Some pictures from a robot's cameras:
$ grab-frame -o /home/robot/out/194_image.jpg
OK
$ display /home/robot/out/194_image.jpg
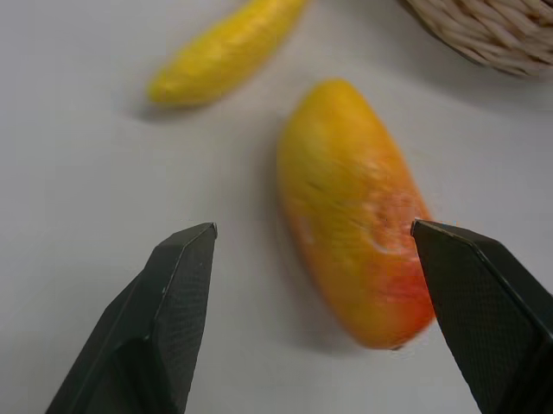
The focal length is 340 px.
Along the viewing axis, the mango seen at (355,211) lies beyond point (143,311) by 2.7 inches.
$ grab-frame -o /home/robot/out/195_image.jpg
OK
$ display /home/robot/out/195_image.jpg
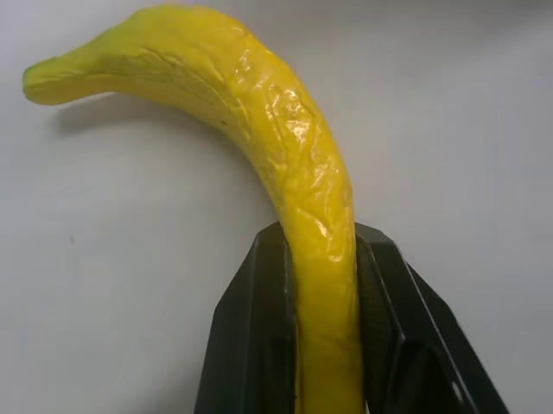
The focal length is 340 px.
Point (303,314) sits 2.8 inches from the camera.
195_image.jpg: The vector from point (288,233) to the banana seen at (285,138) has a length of 0.9 inches.
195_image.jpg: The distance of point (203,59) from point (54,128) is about 3.5 inches.
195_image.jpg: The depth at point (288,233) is 3.0 inches.
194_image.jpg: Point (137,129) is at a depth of 6.3 inches.
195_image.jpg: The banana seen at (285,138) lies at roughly 3.1 inches from the camera.
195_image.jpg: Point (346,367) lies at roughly 2.7 inches from the camera.
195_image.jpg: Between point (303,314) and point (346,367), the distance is 0.5 inches.
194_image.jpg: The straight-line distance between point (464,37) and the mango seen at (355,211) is 6.3 inches.
